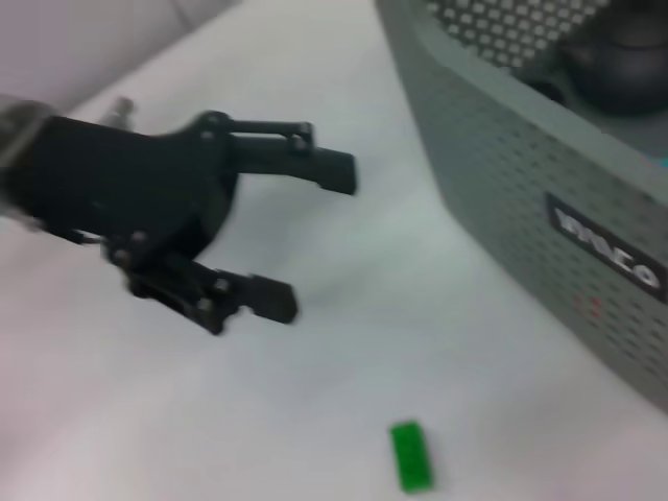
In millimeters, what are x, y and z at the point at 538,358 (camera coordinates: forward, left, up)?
(329, -102, -55)

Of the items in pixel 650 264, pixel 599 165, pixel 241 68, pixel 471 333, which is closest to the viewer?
pixel 599 165

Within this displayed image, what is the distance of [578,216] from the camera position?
23.9cm

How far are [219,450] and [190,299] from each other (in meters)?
0.133

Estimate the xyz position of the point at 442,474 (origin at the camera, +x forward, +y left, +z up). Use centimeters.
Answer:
(31.1, -4.9, -10.8)

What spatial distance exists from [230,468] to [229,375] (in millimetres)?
57

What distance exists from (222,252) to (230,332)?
0.220 feet

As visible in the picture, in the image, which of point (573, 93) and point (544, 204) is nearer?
point (544, 204)

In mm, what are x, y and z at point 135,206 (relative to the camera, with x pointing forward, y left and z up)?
(262, 85, 19)

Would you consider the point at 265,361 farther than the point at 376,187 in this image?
No

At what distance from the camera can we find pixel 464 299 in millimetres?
362

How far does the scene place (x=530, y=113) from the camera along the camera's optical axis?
0.210m

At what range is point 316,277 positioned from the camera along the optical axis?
15.96 inches

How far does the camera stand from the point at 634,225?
8.30 inches

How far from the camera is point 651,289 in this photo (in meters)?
0.229

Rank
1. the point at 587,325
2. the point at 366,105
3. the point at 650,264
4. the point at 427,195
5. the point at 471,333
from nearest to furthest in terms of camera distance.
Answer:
the point at 650,264, the point at 587,325, the point at 471,333, the point at 427,195, the point at 366,105

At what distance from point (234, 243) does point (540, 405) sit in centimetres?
23.2

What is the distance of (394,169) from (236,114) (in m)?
0.164

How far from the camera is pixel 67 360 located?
43.4 centimetres

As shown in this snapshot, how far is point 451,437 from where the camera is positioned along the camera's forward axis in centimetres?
32.0

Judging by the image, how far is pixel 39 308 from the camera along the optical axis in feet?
1.549

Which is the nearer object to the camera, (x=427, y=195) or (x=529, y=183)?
(x=529, y=183)

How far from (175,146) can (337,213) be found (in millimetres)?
172
